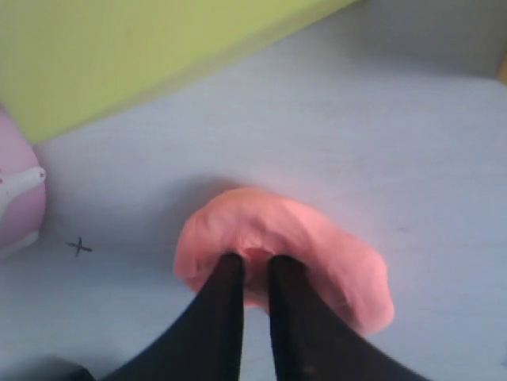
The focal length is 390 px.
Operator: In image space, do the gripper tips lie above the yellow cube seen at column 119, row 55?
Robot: no
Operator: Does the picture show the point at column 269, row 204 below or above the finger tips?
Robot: above
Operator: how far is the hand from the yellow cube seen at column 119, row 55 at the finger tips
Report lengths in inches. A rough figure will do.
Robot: about 3in
